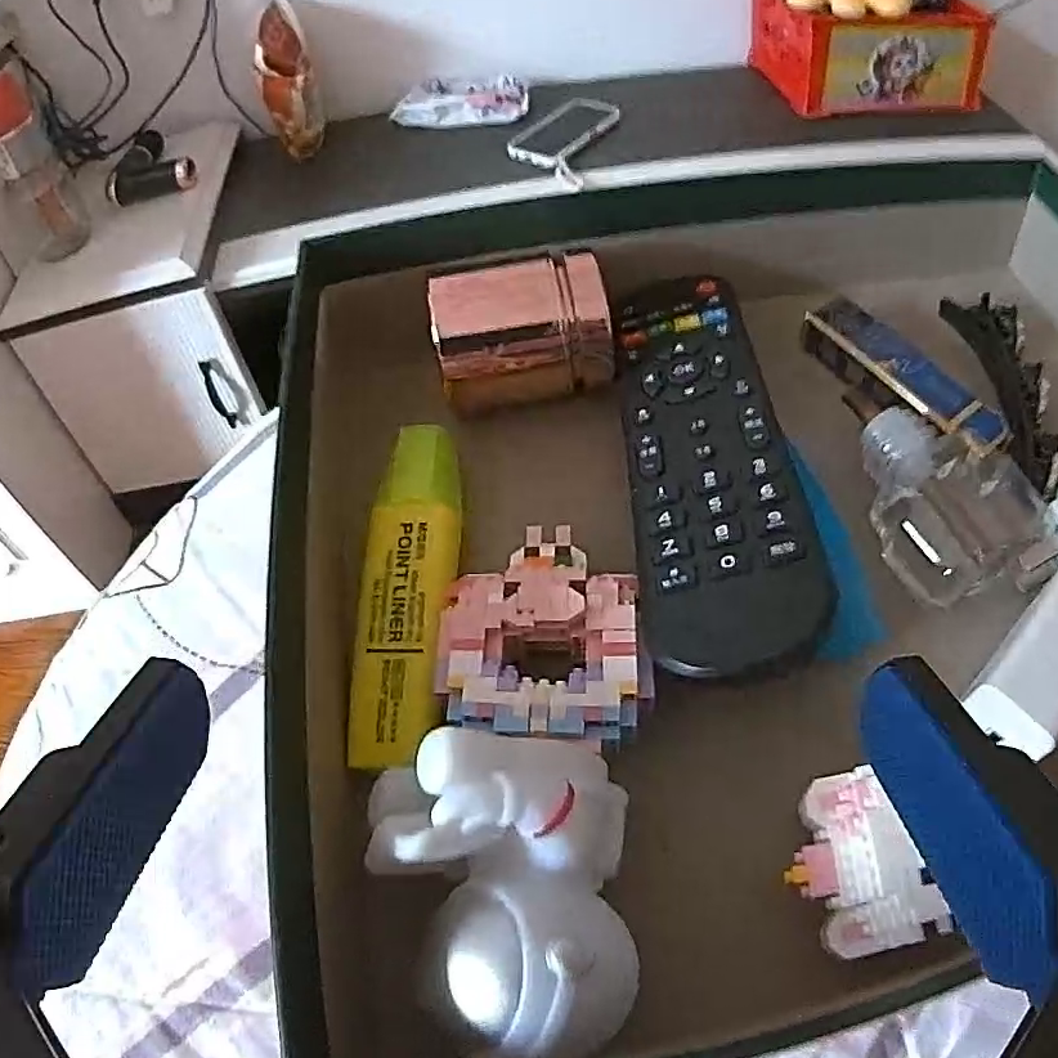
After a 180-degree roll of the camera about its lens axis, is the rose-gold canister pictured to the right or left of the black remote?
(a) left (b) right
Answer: b
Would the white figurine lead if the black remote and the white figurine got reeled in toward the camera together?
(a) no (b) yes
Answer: b
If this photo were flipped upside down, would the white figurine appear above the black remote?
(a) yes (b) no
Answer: a
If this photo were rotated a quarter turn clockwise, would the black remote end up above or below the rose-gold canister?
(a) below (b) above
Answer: a
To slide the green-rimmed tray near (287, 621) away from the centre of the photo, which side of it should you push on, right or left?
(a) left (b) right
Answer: b
